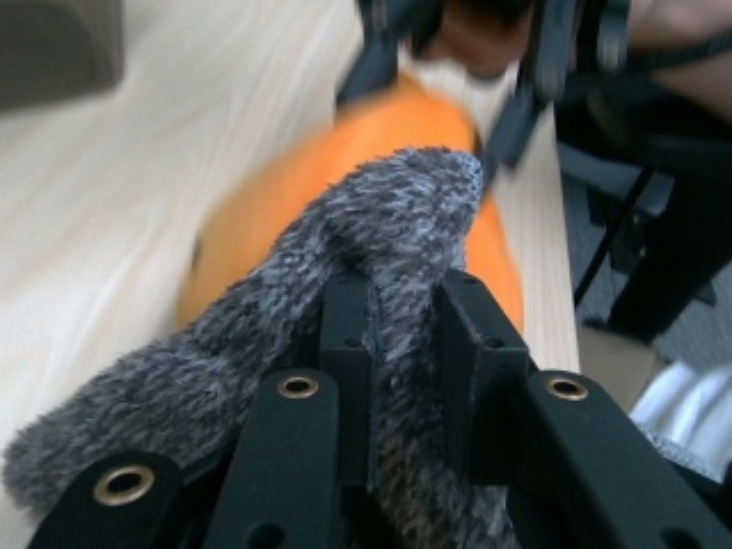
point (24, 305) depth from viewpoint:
203 millimetres
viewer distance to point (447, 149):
126 millimetres
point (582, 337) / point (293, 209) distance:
353 millimetres
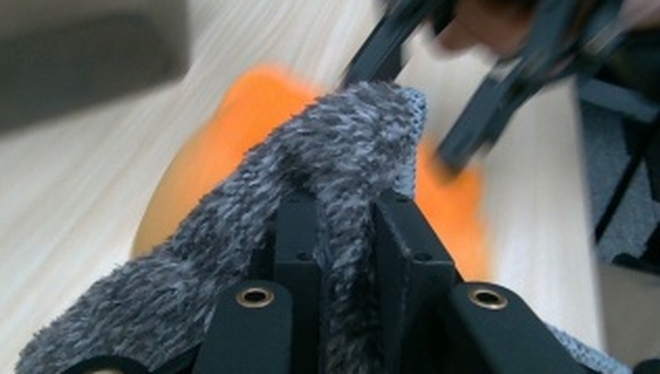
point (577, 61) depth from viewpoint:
148 millimetres
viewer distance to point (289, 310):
67 millimetres
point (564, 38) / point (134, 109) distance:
268 millimetres
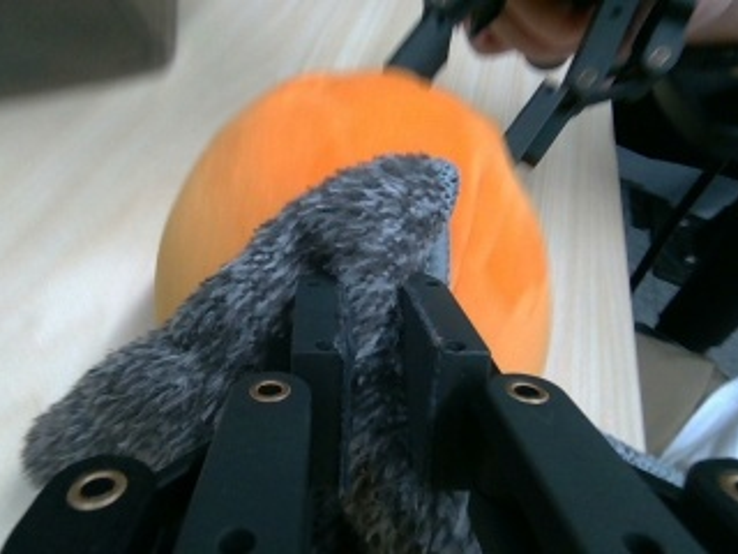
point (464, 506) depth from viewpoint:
84 millimetres
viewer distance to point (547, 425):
66 millimetres
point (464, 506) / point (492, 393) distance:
25 millimetres
